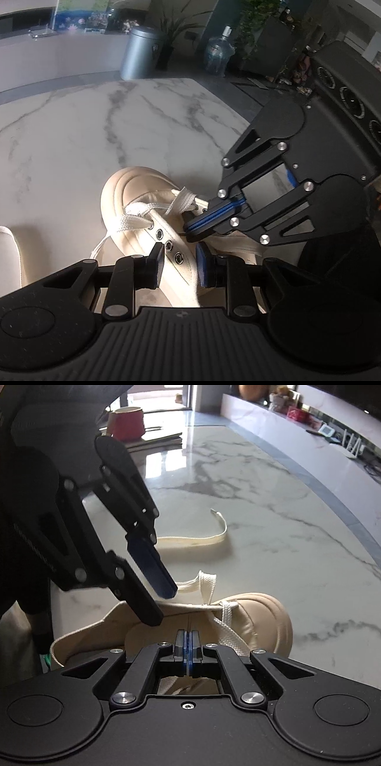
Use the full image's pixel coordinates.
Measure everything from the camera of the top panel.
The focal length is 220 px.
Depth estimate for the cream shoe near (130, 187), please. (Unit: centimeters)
I'd say 21.7 cm.
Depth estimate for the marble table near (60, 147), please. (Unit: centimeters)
I'd say 28.8 cm.
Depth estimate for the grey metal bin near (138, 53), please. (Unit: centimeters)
I'd say 116.4 cm.
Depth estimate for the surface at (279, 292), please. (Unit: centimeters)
I'd say 6.8 cm.
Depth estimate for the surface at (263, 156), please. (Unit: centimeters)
I'd say 16.2 cm.
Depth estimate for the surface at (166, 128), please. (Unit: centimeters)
I'd say 41.2 cm.
